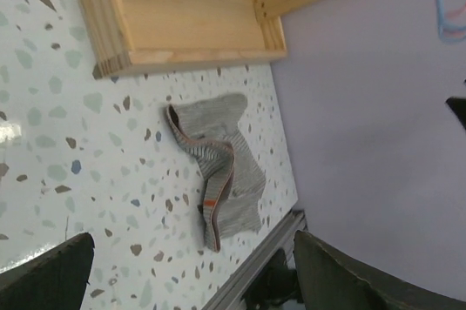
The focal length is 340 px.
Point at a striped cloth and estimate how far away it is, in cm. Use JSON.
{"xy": [204, 125], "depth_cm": 55.4}
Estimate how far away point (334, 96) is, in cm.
82.8
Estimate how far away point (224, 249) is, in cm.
59.9
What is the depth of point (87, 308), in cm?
36.0
